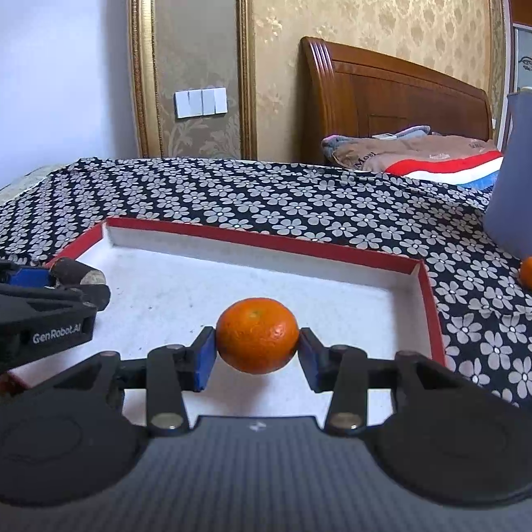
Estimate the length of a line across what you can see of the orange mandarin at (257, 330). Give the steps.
Actual size ≈ 3.6 cm
Edge pixels: (257, 297), (257, 374)
Size in pixels = 374 - 297 = 77 px
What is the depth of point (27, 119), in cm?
69.4
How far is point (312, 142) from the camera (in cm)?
112.7
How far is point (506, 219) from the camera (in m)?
0.314
